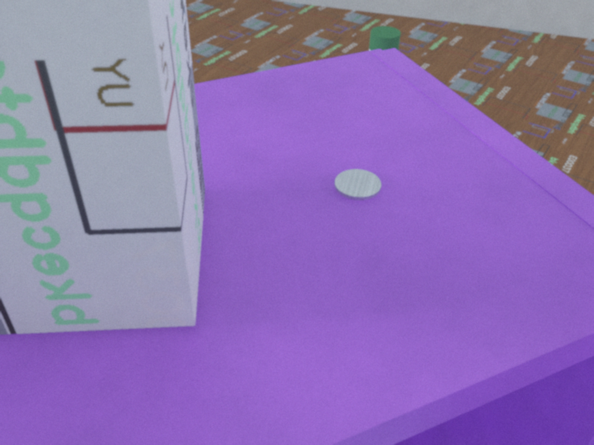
> Estimate the distance between the camera and the coin at pixel x=358, y=185. Use millimeters. No need to be exact.
about 244 millimeters
> Estimate depth: pixel x=425, y=84. Use millimeters. No need to be exact.
about 316 millimeters
> What is the true 3D distance from the coin at pixel x=358, y=185 to pixel x=422, y=435? Use millimeters. No need to be exact.
about 245 millimeters
> Give me the depth of pixel x=105, y=291. Use millimeters. No need to be exact.
about 176 millimeters
> What's the range from the camera to pixel x=422, y=435? Use millimeters. No need to be exact.
about 417 millimeters
